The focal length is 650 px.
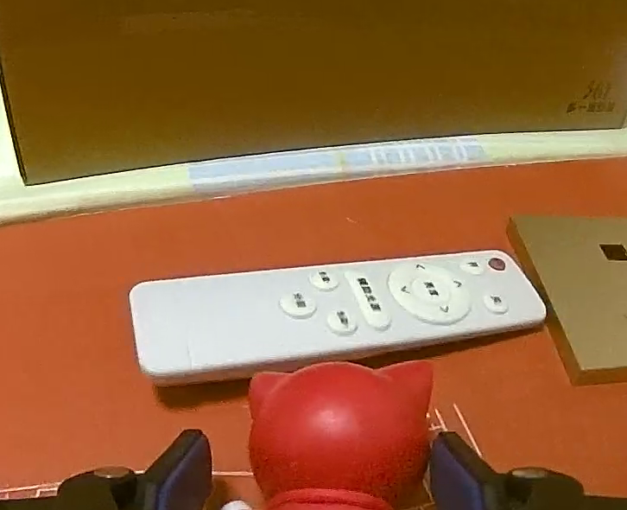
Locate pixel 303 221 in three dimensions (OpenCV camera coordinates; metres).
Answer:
(-0.004, -0.014, 0.267)

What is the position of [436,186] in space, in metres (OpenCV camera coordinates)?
(0.057, -0.032, 0.294)

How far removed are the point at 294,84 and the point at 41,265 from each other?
0.131 m

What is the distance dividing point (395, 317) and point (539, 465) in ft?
0.220

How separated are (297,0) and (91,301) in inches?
5.61

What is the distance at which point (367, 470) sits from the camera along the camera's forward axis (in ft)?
0.467

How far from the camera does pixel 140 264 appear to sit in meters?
0.241

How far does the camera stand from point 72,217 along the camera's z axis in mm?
259

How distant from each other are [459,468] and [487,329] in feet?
0.332

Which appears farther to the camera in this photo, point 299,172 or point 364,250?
point 299,172

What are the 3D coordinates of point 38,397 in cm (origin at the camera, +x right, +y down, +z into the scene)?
(-8.9, 4.5, 19.1)

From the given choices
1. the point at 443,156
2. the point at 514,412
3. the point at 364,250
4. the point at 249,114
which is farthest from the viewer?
the point at 443,156

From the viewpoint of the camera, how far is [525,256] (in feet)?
0.827

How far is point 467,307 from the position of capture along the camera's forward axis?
21.9cm

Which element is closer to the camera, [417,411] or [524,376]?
[417,411]

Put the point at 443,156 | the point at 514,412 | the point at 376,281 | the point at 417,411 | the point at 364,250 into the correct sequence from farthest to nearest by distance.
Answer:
the point at 443,156, the point at 364,250, the point at 376,281, the point at 514,412, the point at 417,411

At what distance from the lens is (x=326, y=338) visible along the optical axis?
198mm

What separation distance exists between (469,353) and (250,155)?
0.140 meters

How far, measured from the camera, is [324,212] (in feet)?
0.897

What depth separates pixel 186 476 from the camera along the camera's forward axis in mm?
119

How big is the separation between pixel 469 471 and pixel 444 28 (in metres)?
0.217

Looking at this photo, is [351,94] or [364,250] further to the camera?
[351,94]

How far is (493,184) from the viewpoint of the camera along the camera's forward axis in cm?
29.9
